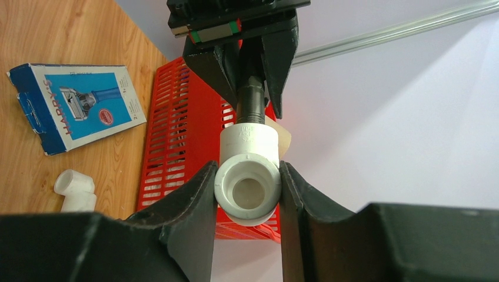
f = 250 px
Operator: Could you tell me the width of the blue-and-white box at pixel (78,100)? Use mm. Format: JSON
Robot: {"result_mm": 111}
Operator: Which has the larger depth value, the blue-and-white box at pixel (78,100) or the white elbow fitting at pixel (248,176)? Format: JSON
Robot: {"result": "blue-and-white box"}
